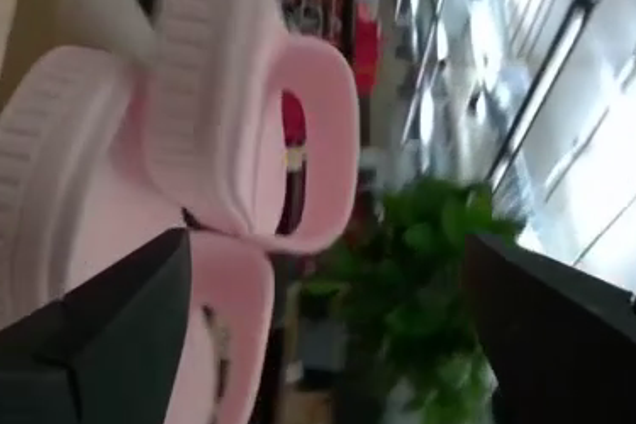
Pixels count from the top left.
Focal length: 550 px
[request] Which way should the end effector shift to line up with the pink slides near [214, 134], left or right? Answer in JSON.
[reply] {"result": "left"}
